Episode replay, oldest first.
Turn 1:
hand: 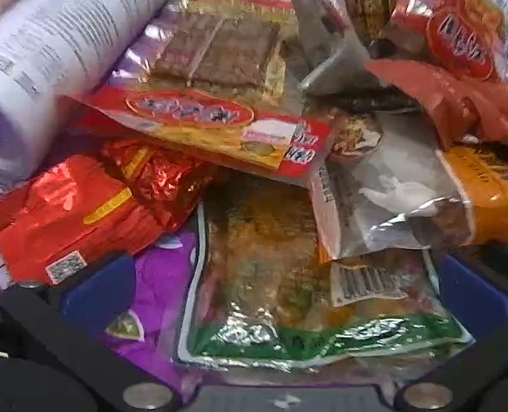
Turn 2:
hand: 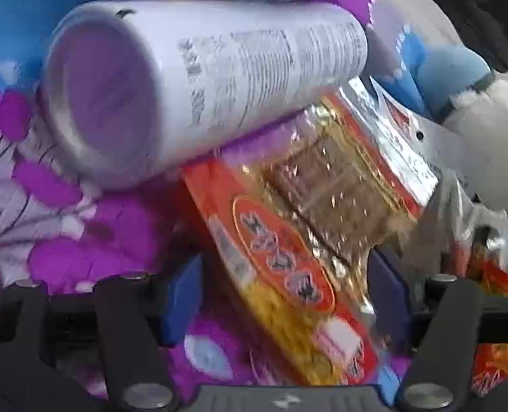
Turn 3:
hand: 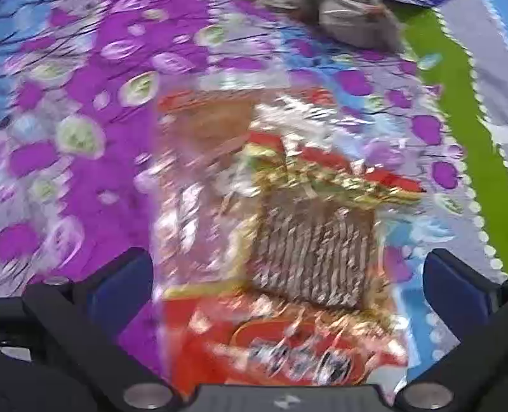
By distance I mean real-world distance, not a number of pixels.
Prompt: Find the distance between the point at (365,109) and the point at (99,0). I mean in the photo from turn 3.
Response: 199 mm

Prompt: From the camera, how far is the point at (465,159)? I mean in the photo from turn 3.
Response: 264 mm

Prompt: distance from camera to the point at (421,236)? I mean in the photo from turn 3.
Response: 229 mm

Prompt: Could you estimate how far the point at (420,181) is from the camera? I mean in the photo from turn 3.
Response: 248 mm

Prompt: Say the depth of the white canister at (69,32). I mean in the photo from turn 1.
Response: 185 mm

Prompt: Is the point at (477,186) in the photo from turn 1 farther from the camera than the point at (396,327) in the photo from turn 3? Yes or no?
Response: No

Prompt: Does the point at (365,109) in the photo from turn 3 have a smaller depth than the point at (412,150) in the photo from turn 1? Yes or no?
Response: No

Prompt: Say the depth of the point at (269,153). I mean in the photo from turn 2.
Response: 207 mm

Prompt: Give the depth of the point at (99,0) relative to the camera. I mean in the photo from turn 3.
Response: 300 mm

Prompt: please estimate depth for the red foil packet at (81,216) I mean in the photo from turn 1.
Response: 173 mm

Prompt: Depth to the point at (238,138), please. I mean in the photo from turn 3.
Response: 248 mm

